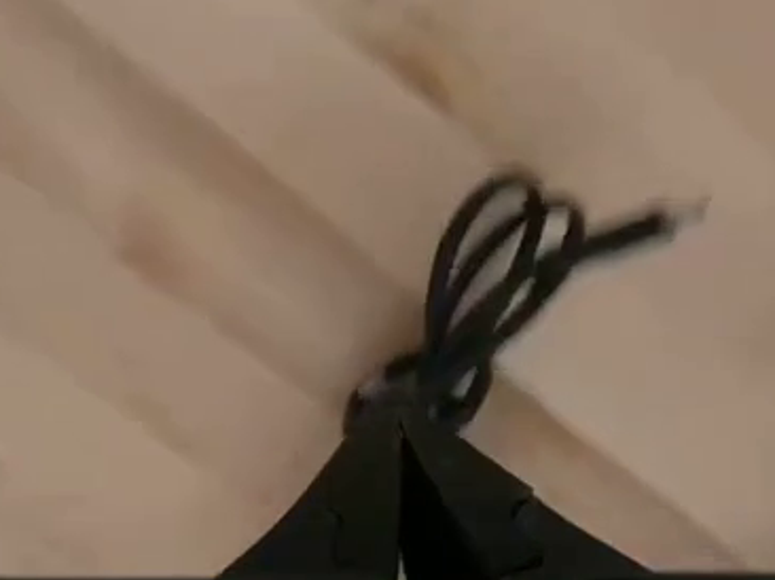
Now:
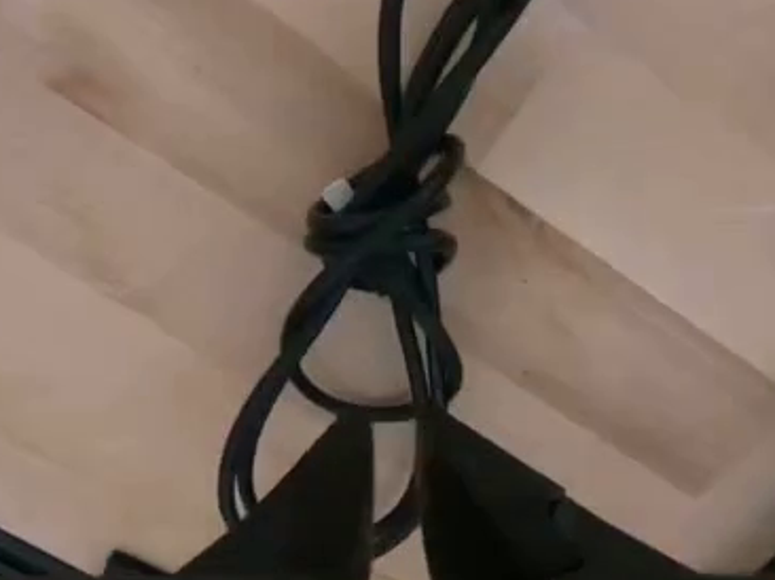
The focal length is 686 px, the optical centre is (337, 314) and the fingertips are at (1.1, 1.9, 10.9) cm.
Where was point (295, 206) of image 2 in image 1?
[331, 379]
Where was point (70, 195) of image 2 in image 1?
[127, 349]
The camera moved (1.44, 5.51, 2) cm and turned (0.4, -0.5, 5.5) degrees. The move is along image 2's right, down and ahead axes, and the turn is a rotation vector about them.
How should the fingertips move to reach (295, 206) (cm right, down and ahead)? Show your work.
Match in image 1: (331, 379)
Lens distortion: small
With the camera's turn undone = (331, 379) rotated by (-0.4, 0.5, -5.5) degrees = (343, 384)
Disparity in y = 384 - 206 = 178 px
Pixels from centre = 384 - 314 = 70 px
Depth = (focal length · move down - pixels from centre · move ahead) / disparity = (686 · 5.51 - 70 · 2) / 178 = (3779.86 - 140) / 178 = 3639.86 / 178 = 20.4 cm
Right of the camera = (x - centre x) · depth / focal length = (295 - 337) · 20.4 / 686 = -1.2 cm
Down from the camera = (y - centre y) · depth / focal length = (206 - 314) · 20.4 / 686 = -3.2 cm
From the fingertips = (right, down, depth) - fingertips = (-1.2, -3.2, 20.4) - (1.1, 1.9, 10.9) = (-2.3, -5.1, 9.5) cm
Would the fingertips close on that exact spot? no
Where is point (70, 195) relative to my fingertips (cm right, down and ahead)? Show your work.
Match in image 1: (127, 349)
Lens distortion: small
With the camera's turn undone = (127, 349) rotated by (-0.4, 0.5, -5.5) degrees = (138, 373)
Disparity in y = 373 - 195 = 178 px
Pixels from centre = 373 - 314 = 59 px
Depth = (focal length · move down - pixels from centre · move ahead) / disparity = (686 · 5.51 - 59 · 2) / 178 = (3779.86 - 118) / 178 = 3661.86 / 178 = 20.6 cm
Right of the camera = (x - centre x) · depth / focal length = (70 - 337) · 20.6 / 686 = -8.0 cm
Down from the camera = (y - centre y) · depth / focal length = (195 - 314) · 20.6 / 686 = -3.6 cm
From the fingertips = (right, down, depth) - fingertips = (-8.0, -3.6, 20.6) - (1.1, 1.9, 10.9) = (-9.1, -5.5, 9.7) cm
Would the fingertips close on that exact spot? no
